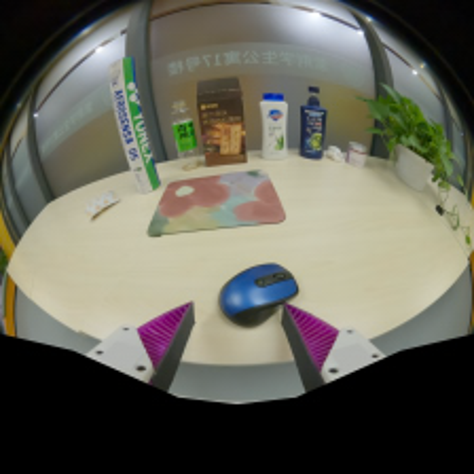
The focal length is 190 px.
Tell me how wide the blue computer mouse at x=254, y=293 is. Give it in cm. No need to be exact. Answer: 6 cm
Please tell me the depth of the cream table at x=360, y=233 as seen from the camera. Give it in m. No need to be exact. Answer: 0.27 m
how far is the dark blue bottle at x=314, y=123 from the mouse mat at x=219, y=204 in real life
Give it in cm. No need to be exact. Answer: 37 cm
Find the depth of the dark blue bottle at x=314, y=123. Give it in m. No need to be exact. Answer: 0.42 m
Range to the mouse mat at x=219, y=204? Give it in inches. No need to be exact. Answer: 14 in
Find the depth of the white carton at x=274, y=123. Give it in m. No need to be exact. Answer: 0.43 m
